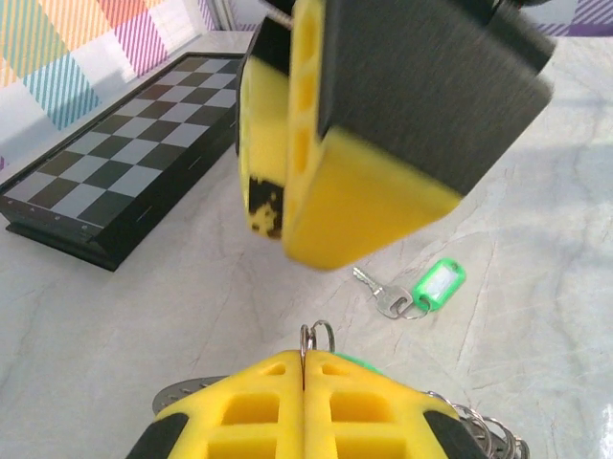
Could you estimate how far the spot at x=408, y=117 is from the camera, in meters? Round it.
0.07 meters
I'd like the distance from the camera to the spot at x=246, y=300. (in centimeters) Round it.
29 centimeters
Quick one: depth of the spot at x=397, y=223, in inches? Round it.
3 inches
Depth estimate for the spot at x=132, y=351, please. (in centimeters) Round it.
28 centimeters
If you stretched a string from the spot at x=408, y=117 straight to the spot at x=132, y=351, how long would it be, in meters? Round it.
0.28 meters
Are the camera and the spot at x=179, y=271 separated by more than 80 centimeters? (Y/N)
N
